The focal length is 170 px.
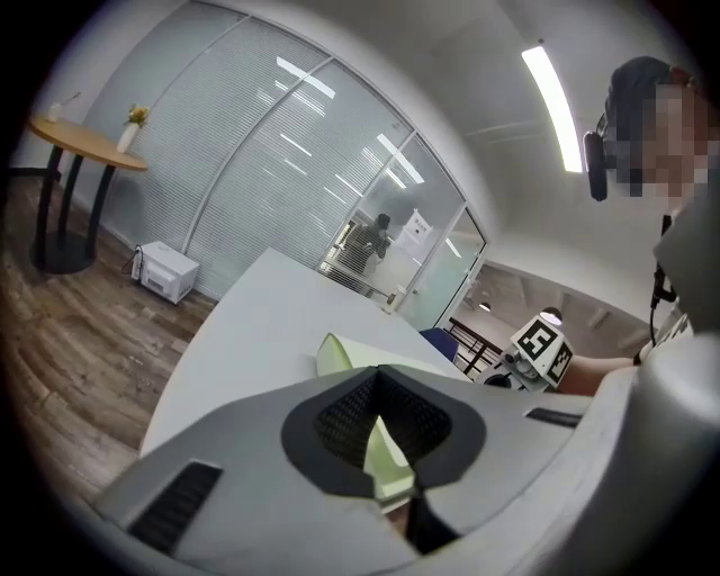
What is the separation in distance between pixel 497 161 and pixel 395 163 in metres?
1.854

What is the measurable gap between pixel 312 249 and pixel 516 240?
3142mm

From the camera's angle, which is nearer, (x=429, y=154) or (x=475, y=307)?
(x=429, y=154)

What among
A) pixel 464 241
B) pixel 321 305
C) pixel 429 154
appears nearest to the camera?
pixel 321 305

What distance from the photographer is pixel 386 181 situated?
1.427 m

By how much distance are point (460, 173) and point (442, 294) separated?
1645 mm

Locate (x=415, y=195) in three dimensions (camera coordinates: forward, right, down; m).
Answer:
(1.592, 0.507, -0.912)

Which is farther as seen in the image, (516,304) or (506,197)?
(516,304)

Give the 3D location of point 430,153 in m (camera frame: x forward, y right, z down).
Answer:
(1.481, 0.680, -1.388)

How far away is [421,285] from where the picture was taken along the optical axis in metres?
2.089

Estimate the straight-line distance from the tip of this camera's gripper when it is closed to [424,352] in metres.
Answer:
0.700

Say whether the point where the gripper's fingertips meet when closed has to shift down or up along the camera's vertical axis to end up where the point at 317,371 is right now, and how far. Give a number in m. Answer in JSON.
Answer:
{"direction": "down", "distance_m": 0.090}

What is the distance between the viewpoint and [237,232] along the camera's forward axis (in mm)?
1106

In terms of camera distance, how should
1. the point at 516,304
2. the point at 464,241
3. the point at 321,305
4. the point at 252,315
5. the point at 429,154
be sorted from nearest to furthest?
1. the point at 252,315
2. the point at 321,305
3. the point at 429,154
4. the point at 464,241
5. the point at 516,304

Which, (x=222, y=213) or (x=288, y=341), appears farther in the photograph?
(x=222, y=213)

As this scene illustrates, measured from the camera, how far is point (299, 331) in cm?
33.2

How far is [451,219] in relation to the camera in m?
1.903

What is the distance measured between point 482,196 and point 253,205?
108.14 inches

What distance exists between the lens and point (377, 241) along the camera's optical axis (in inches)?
63.21

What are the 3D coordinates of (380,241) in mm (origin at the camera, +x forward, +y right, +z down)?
(1621, 142, -416)

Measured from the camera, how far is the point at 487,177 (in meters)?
1.890

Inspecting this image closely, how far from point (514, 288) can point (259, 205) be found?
5.578 metres

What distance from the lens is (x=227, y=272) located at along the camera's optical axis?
1.168m

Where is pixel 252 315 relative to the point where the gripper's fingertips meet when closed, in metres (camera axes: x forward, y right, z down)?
(0.167, -0.218, 0.005)

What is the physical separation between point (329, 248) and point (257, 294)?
1.146 m

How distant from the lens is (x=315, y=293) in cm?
60.7

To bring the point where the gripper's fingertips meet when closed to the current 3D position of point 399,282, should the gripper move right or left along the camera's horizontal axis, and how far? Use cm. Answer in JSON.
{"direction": "right", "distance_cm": 37.6}
